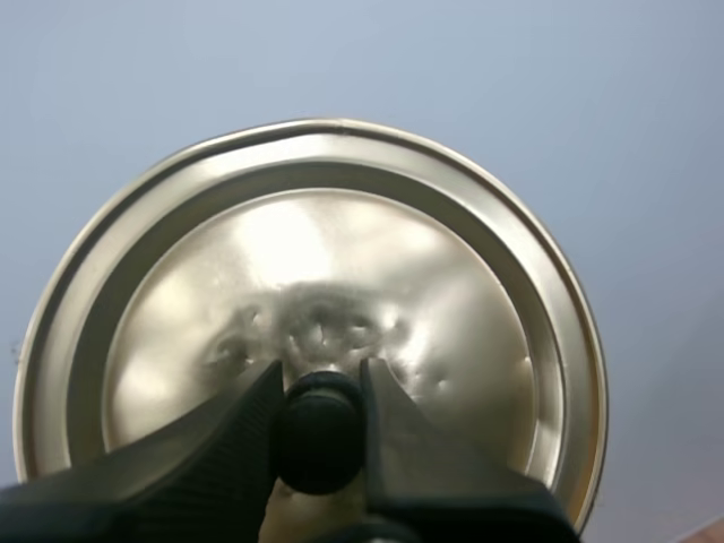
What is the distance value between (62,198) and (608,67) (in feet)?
1.56

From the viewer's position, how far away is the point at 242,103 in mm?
377

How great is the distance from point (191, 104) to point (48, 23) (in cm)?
12.7

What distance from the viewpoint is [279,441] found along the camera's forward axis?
11.3cm

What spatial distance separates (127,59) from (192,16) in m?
0.07

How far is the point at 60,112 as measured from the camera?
1.198ft

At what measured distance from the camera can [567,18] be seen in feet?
1.17

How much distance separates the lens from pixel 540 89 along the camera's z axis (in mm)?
363

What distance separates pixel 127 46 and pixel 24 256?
202 mm

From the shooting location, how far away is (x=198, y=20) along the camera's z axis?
0.36 m

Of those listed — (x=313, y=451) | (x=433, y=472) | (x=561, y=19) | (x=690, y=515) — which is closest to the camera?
(x=433, y=472)

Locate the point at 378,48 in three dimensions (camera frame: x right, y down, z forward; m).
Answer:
(0.007, -0.189, 0.372)

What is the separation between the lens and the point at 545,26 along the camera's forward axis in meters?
0.36

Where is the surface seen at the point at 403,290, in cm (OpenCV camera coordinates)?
(1.2, 0.7, 15.5)

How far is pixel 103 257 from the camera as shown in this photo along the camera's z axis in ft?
0.48

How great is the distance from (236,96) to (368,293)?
295mm

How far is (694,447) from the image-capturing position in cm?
46.9

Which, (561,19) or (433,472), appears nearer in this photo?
(433,472)

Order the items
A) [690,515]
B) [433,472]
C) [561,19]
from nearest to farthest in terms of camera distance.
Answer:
[433,472]
[561,19]
[690,515]

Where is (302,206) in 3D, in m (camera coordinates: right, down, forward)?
(-0.024, -0.023, 0.157)

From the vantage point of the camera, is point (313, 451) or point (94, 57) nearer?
point (313, 451)

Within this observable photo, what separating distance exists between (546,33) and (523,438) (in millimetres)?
339

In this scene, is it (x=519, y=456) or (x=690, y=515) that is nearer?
(x=519, y=456)
